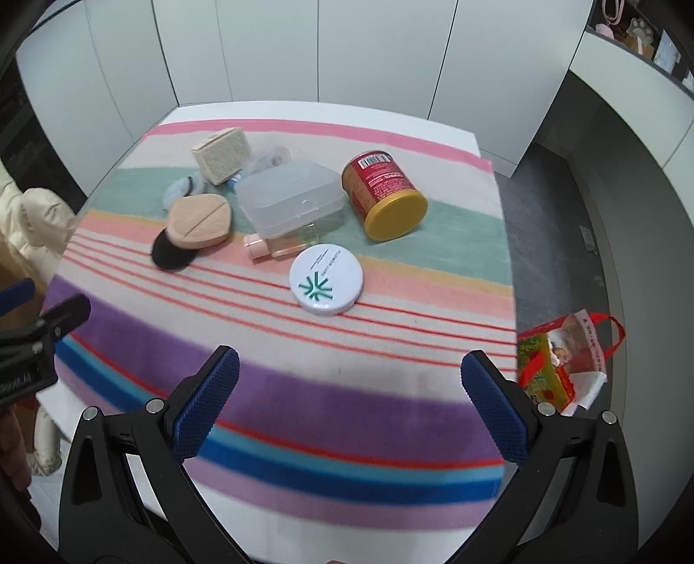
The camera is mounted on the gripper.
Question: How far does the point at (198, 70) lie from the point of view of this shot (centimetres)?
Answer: 88.1 cm.

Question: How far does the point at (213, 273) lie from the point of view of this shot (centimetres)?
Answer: 21.3 cm.

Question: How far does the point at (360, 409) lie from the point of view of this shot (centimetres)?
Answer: 17.1 cm.

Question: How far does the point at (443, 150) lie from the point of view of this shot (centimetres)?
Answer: 30.9 cm.

